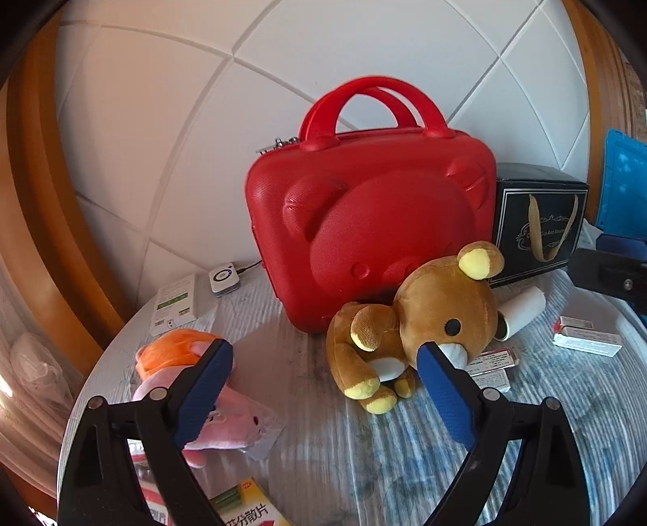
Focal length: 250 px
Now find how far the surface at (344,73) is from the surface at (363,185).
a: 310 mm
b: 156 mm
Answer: a
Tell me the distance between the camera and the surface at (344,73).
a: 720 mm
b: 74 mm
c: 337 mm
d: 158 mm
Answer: c
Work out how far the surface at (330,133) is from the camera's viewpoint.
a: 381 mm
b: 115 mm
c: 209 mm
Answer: c
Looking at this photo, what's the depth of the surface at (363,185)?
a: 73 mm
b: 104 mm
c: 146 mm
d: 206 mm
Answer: d
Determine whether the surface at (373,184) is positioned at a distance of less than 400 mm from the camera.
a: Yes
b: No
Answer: a
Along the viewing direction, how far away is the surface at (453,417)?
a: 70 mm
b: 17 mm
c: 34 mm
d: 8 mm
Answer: a
